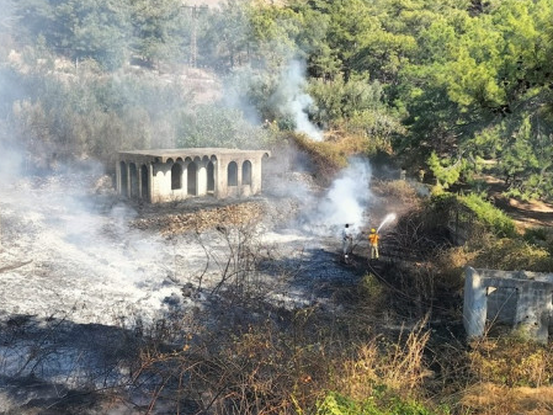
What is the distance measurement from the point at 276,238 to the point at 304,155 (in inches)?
399

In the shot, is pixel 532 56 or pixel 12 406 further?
pixel 532 56

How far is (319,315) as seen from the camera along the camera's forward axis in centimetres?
1122

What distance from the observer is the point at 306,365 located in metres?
6.40

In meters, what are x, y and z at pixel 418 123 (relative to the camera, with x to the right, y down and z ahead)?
(5.40, -3.20, 24.00)

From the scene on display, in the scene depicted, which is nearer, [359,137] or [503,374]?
[503,374]

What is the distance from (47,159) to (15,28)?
66.7 ft

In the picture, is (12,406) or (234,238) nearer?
(12,406)

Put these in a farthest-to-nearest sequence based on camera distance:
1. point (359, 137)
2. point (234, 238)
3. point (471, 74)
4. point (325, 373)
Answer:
point (359, 137)
point (471, 74)
point (234, 238)
point (325, 373)

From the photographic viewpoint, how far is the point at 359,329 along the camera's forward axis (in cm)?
1009

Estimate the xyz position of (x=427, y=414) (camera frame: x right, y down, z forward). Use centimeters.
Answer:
(131, 179, 540)

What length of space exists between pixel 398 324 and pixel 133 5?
37.8 meters

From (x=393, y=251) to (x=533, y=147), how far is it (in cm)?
990

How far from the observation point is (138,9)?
43.5 meters

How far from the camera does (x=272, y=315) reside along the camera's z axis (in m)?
11.1

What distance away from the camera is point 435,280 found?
13.7 meters

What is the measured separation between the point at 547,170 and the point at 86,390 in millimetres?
20837

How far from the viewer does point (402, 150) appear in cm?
2536

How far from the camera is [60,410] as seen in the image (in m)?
7.36

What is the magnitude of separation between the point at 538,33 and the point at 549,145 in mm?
4512

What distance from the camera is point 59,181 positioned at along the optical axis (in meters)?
22.7

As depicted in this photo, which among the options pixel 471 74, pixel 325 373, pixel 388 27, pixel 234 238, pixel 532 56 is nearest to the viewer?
pixel 325 373

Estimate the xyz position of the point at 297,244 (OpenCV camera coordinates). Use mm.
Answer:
(583, 1046, 17513)
